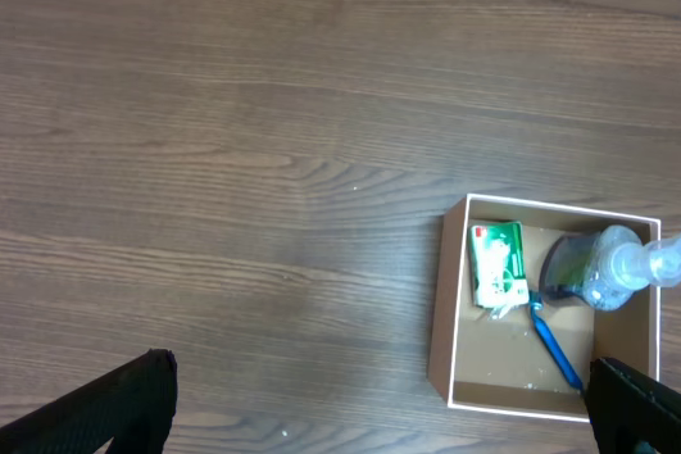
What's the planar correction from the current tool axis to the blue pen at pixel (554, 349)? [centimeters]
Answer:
Right: 18.2cm and down: 24.9cm
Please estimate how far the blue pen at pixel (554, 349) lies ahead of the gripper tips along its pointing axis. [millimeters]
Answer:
276mm
